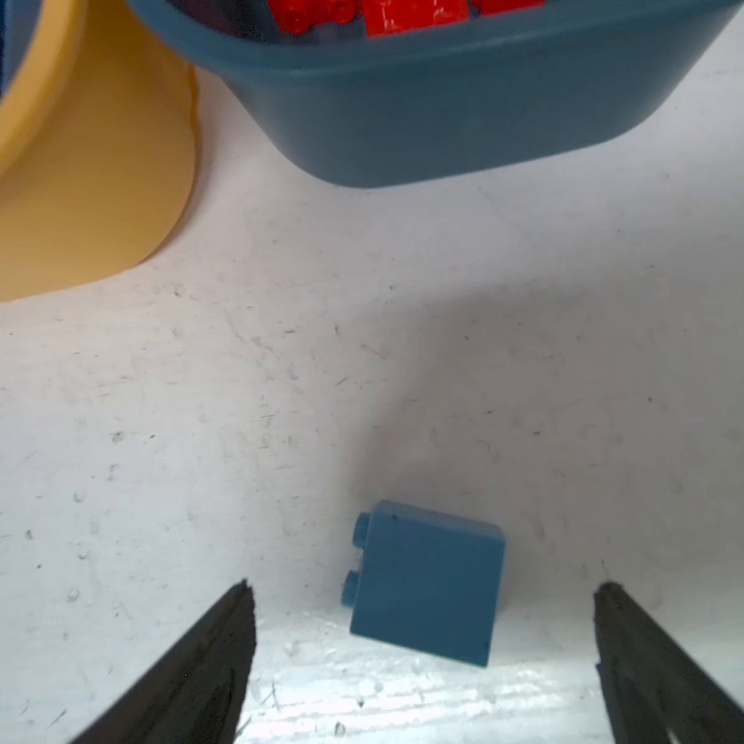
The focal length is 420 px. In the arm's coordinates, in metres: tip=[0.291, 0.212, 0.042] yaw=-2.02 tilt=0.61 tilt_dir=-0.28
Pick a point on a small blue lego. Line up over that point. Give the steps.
Small blue lego: pixel (421, 595)
Going straight down, the gripper lands at: (430, 572)
Error right in the picture ≈ -0.002 m
Error up in the picture ≈ -0.005 m
Picture right, in the arm's axes = (cos(yaw), sin(yaw)) = (cos(-2.02), sin(-2.02)) = (-0.434, -0.901)
Picture up, in the arm's axes = (-sin(yaw), cos(yaw)) = (0.901, -0.434)
Move = error right * picture right + error up * picture up = -0.002 * (-0.434, -0.901) + (-0.005) * (0.901, -0.434) = (-0.004, 0.004) m
Goal = tip + move = (0.291, 0.212) + (-0.004, 0.004) = (0.287, 0.216) m
Length of the move = sqrt((-0.004)^2 + 0.004^2) = 0.006 m
Lined up already (within 0.02 m)? 0.006 < 0.02, so yes
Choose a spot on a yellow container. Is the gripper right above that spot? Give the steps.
Yellow container: pixel (53, 199)
Going straight down, the gripper lands at: (430, 572)
Error right in the picture ≈ -0.081 m
Error up in the picture ≈ 0.086 m
Picture right, in the arm's axes = (cos(yaw), sin(yaw)) = (cos(-2.02), sin(-2.02)) = (-0.434, -0.901)
Picture up, in the arm's axes = (-sin(yaw), cos(yaw)) = (0.901, -0.434)
Move = error right * picture right + error up * picture up = -0.081 * (-0.434, -0.901) + 0.086 * (0.901, -0.434) = (0.113, 0.036) m
Goal = tip + move = (0.291, 0.212) + (0.113, 0.036) = (0.404, 0.248) m
Length of the move = sqrt(0.113^2 + 0.036^2) = 0.119 m
Lined up (within 0.02 m)? 0.119 >= 0.02, so no
